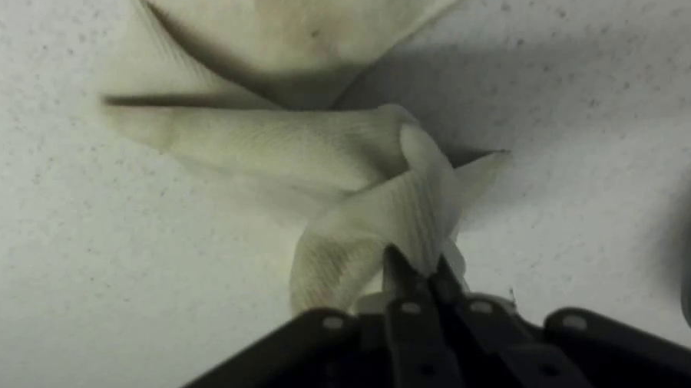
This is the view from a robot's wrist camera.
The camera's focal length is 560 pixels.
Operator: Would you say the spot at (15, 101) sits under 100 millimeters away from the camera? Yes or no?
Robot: no
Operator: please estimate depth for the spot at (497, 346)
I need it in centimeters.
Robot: 11.0 centimeters
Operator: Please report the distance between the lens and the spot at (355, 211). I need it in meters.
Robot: 0.180 meters
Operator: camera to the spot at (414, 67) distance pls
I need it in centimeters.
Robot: 23.4 centimeters
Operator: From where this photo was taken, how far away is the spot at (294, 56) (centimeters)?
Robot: 22.3 centimeters
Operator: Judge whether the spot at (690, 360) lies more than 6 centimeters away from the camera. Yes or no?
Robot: yes
